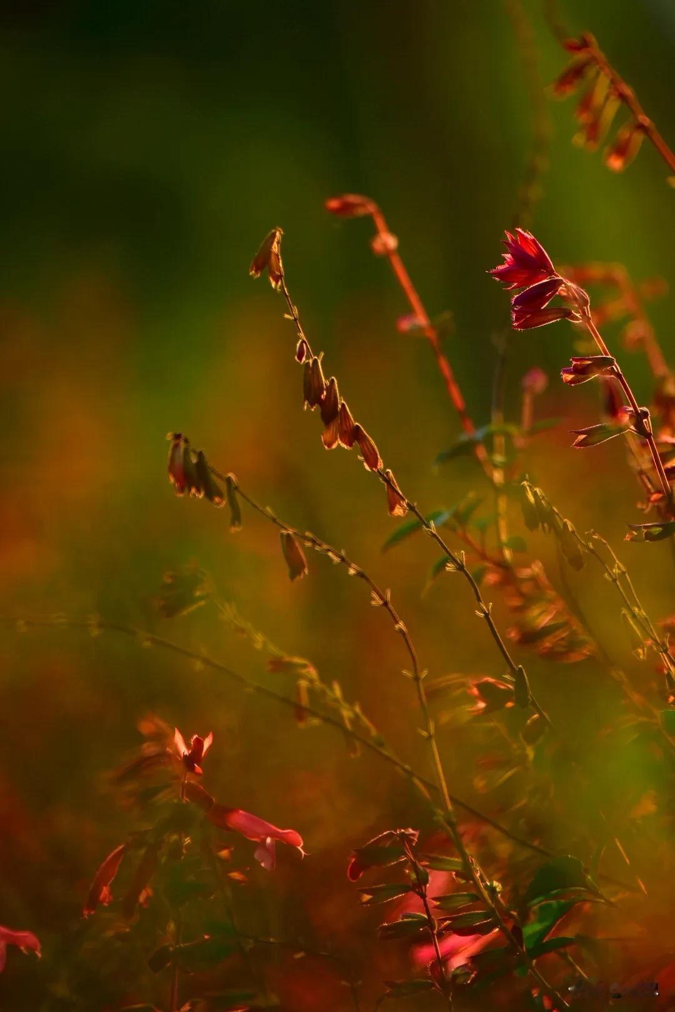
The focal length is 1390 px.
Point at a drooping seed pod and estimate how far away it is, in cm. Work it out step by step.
Position in the image: (269, 259)
Edges: (272, 228), (272, 287)
Span in pixels = 287 − 228 = 59 px
Actual span ≈ 1.4 cm
Distance = focal length × actual span ÷ span in pixels = 1390 × 1.4 ÷ 59 = 33.0 cm
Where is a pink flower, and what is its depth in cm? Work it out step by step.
Position in the image: (255, 832)
Edges: (209, 809), (304, 855)
Span in pixels = √((304 − 209)² + (855 − 809)²) = 106 px
Actual span ≈ 2.6 cm
Distance = focal length × actual span ÷ span in pixels = 1390 × 2.6 ÷ 106 = 34.1 cm
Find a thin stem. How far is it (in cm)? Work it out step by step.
Position in the image: (433, 532)
Edges: (284, 273), (550, 726)
Span in pixels = √((550 − 284)² + (726 − 273)²) = 525 px
Actual span ≈ 12.8 cm
Distance = focal length × actual span ÷ span in pixels = 1390 × 12.8 ÷ 525 = 33.9 cm
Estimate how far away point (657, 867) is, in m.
0.370
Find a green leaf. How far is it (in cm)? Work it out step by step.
Position in the image: (555, 878)
Edges: (525, 894), (583, 865)
Span in pixels = √((583 − 525)² + (894 − 865)²) = 65 px
Actual span ≈ 1.5 cm
Distance = focal length × actual span ÷ span in pixels = 1390 × 1.5 ÷ 65 = 32.1 cm
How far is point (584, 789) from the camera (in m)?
0.370
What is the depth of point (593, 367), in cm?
32.6
